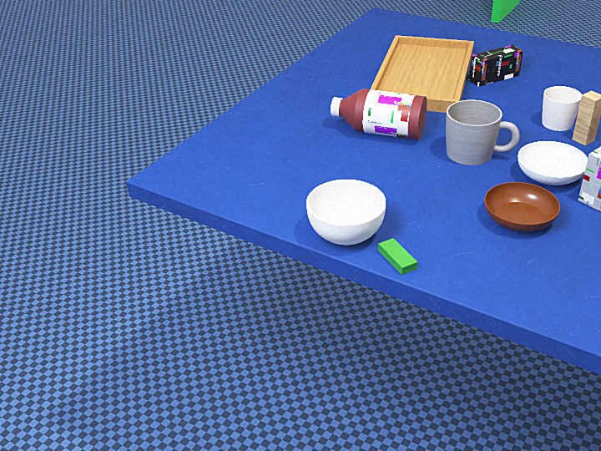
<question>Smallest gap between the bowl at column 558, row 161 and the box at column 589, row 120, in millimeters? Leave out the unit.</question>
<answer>59</answer>
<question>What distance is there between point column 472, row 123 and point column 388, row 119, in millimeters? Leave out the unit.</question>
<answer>127</answer>
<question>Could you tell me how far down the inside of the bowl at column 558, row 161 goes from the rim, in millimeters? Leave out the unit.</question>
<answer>27</answer>
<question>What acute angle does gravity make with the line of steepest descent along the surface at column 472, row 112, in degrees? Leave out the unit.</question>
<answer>3</answer>
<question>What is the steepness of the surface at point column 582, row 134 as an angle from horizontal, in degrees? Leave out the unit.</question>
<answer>90</answer>
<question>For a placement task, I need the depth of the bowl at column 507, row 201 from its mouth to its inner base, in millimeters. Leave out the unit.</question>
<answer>22</answer>
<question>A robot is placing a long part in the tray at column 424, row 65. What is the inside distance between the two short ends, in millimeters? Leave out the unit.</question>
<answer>232</answer>
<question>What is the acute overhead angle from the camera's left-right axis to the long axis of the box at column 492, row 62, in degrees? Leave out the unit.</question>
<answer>25</answer>
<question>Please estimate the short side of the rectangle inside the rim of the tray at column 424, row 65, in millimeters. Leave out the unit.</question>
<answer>133</answer>
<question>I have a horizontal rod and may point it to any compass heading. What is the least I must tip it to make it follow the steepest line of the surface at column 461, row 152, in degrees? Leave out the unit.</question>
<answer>83</answer>
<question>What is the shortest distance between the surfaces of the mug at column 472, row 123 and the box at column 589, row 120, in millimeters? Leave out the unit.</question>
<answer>112</answer>
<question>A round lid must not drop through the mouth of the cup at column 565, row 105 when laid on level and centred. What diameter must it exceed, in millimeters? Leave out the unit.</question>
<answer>54</answer>
